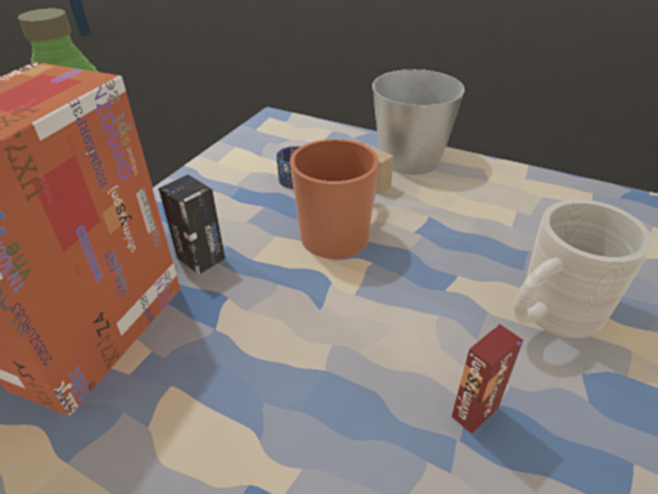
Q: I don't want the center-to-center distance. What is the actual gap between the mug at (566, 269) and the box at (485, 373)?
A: 5 cm
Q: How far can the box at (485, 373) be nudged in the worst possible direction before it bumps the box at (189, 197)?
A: 24 cm
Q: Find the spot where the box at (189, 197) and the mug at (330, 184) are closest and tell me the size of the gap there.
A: 7 cm
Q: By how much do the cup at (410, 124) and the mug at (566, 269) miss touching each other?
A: 17 cm
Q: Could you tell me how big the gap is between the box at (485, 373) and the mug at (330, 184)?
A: 16 cm
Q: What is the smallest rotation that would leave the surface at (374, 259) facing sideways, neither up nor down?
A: 90 degrees
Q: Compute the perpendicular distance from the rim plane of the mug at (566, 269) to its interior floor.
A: 8 cm
